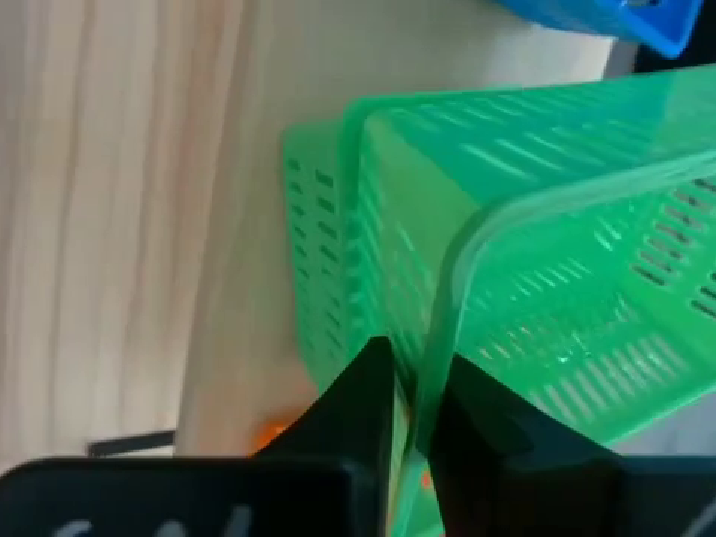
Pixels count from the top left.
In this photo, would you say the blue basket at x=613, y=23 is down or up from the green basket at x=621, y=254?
up
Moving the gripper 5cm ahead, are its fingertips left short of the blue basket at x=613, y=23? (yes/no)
yes
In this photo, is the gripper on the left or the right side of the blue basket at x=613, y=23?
left
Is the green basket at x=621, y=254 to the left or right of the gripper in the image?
right
